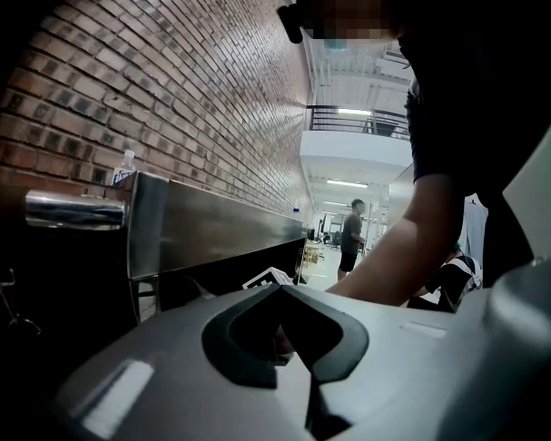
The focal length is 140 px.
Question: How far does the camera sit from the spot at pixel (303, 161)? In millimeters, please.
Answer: about 2933 mm

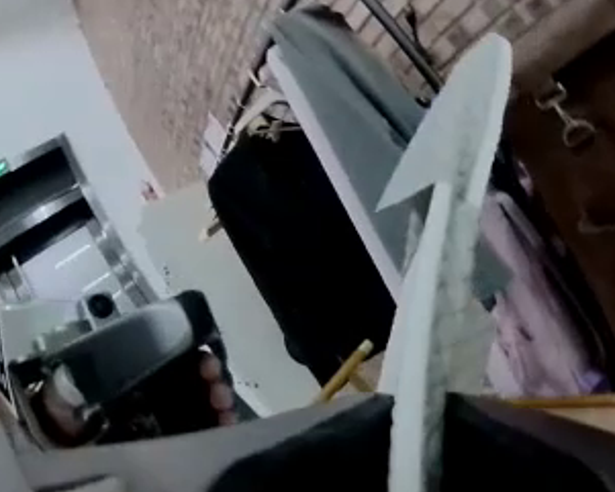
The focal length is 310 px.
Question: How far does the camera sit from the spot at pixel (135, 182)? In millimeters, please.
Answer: about 2701 mm

